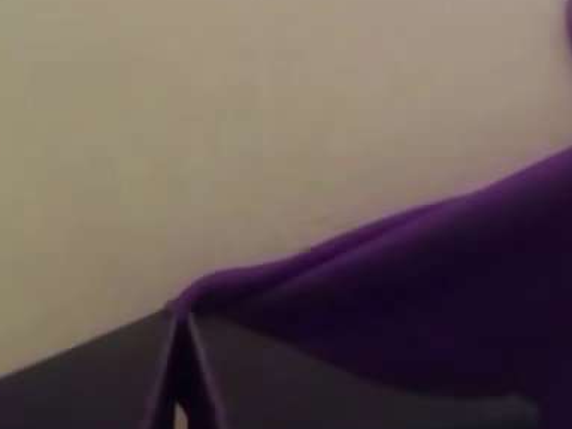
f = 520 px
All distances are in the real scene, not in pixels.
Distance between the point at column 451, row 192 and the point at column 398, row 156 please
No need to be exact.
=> 5 cm.
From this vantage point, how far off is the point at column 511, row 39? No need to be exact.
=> 49 cm.
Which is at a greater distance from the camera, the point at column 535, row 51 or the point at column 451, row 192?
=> The point at column 535, row 51.
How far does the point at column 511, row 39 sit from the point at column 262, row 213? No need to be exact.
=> 37 cm.
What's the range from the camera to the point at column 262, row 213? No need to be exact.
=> 30 cm.
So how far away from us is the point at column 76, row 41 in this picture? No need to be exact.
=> 30 cm.
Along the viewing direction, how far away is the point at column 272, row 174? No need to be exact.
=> 31 cm.
